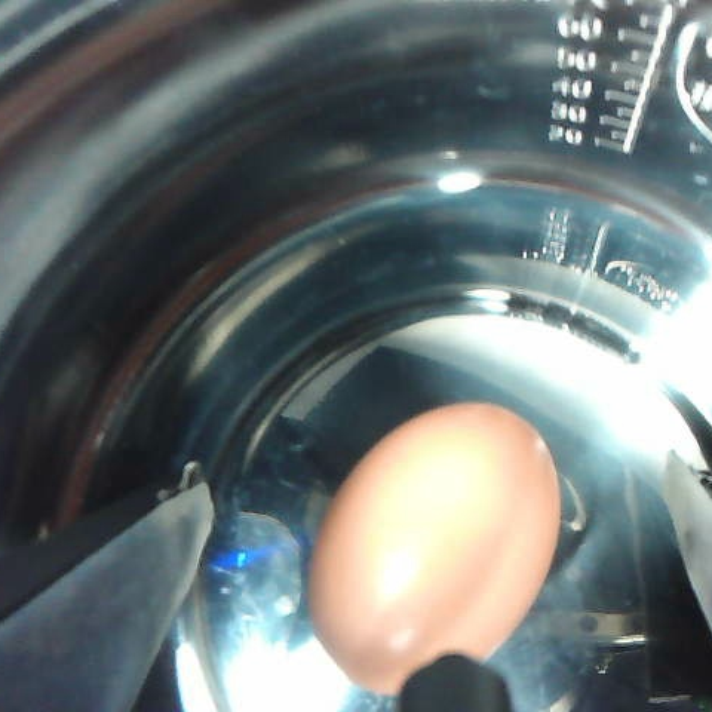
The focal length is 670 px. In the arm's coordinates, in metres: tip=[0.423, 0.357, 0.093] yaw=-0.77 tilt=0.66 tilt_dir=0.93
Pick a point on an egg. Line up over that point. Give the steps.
Egg: pixel (435, 542)
Going straight down, the gripper lands at: (443, 482)
Offset right in the image: about 0.001 m
Offset up in the image: about -0.011 m
Image right, in the arm's axes = (cos(yaw), sin(yaw)) = (cos(-0.77), sin(-0.77)) = (0.718, -0.696)
Image up, in the arm's axes = (-sin(yaw), cos(yaw)) = (0.696, 0.718)
Move = offset right * image right + offset up * image up = 0.001 * (0.718, -0.696) + (-0.011) * (0.696, 0.718) = (-0.007, -0.009) m
Goal = tip + move = (0.423, 0.357) + (-0.007, -0.009) = (0.416, 0.348) m
Distance to move = sqrt((-0.007)^2 + (-0.009)^2) = 0.011 m
Lined up already (within 0.02 m)? 0.011 < 0.02, so yes
